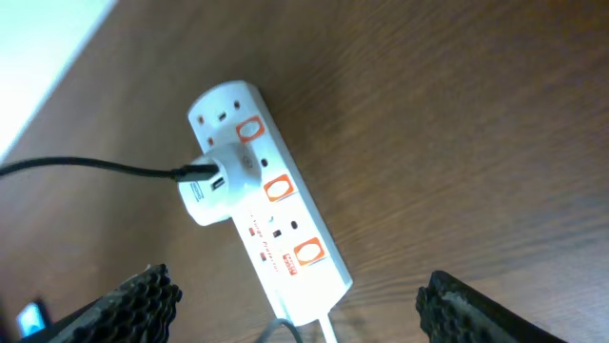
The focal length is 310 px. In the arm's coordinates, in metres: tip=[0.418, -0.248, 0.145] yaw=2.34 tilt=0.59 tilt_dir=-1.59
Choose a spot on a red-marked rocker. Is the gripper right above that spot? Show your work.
Red-marked rocker: at (276, 187)
Going straight down, the gripper lands at: (389, 213)
Gap right in the picture ≈ -0.083 m
Gap up in the picture ≈ 0.019 m
Picture right, in the arm's axes = (cos(yaw), sin(yaw)) = (cos(2.34), sin(2.34)) = (-0.696, 0.718)
Picture up, in the arm's axes = (-sin(yaw), cos(yaw)) = (-0.718, -0.696)
Move = gap right · picture right + gap up · picture up = -0.083 · (-0.696, 0.718) + 0.019 · (-0.718, -0.696) = (0.044, -0.073) m
Target = tip + move = (0.418, -0.248) + (0.044, -0.073) = (0.462, -0.321) m
Length of the move = √(0.044² + (-0.073)²) = 0.085 m
Lined up (within 0.02 m)? 0.085 ≥ 0.02, so no
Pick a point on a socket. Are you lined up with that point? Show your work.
Socket: at (271, 214)
Going straight down, the gripper lands at: (389, 213)
Gap right in the picture ≈ -0.087 m
Gap up in the picture ≈ -0.004 m
Picture right, in the arm's axes = (cos(yaw), sin(yaw)) = (cos(2.34), sin(2.34)) = (-0.696, 0.718)
Picture up, in the arm's axes = (-sin(yaw), cos(yaw)) = (-0.718, -0.696)
Move = gap right · picture right + gap up · picture up = -0.087 · (-0.696, 0.718) + (-0.004) · (-0.718, -0.696) = (0.063, -0.060) m
Target = tip + move = (0.418, -0.248) + (0.063, -0.060) = (0.481, -0.308) m
Length of the move = √(0.063² + (-0.060)²) = 0.087 m
Lined up (within 0.02 m)? 0.087 ≥ 0.02, so no
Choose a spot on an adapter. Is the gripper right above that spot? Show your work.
Adapter: at (211, 186)
Going straight down, the gripper lands at: (389, 213)
Gap right in the picture ≈ -0.119 m
Gap up in the picture ≈ 0.021 m
Picture right, in the arm's axes = (cos(yaw), sin(yaw)) = (cos(2.34), sin(2.34)) = (-0.696, 0.718)
Picture up, in the arm's axes = (-sin(yaw), cos(yaw)) = (-0.718, -0.696)
Move = gap right · picture right + gap up · picture up = -0.119 · (-0.696, 0.718) + 0.021 · (-0.718, -0.696) = (0.068, -0.100) m
Target = tip + move = (0.418, -0.248) + (0.068, -0.100) = (0.486, -0.348) m
Length of the move = √(0.068² + (-0.100)²) = 0.121 m
Lined up (within 0.02 m)? 0.121 ≥ 0.02, so no
